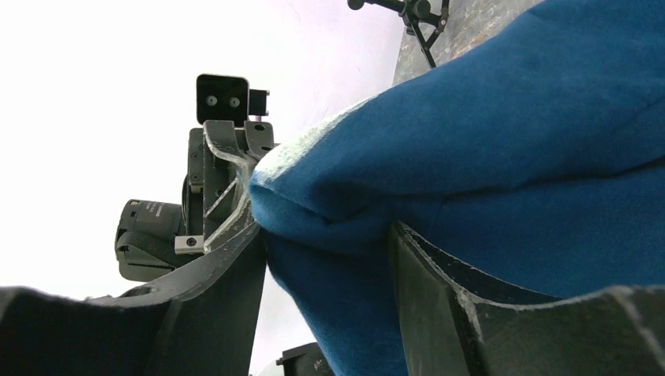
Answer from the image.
The surface at (154, 85) sits 59.2 cm from the camera.
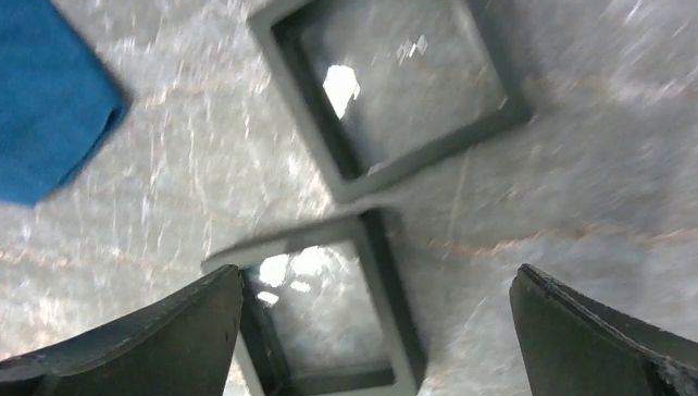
The surface at (459, 308) sits 17.5 cm from the camera.
